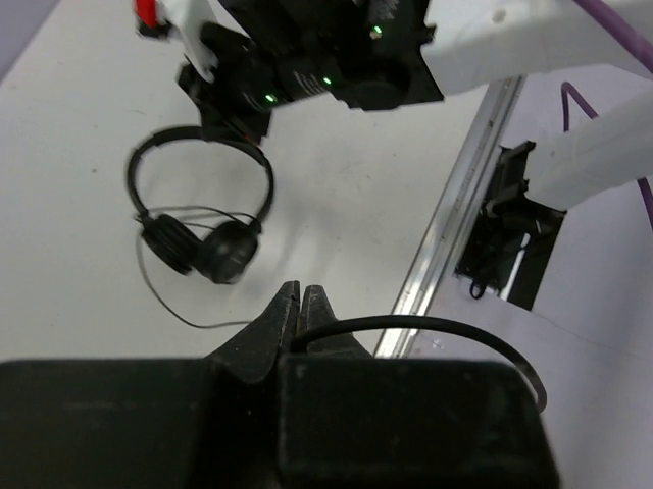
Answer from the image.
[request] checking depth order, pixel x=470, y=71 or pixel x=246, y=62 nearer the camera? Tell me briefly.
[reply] Pretty sure it's pixel x=470, y=71.
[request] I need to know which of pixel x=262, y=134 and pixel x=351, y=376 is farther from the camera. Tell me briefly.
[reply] Pixel x=262, y=134 is farther.
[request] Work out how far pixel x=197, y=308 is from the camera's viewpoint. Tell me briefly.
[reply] Estimated at 55 centimetres.
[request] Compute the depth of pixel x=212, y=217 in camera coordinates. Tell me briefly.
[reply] Approximately 57 centimetres.
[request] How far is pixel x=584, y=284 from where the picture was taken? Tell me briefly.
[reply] It's roughly 54 centimetres from the lens.
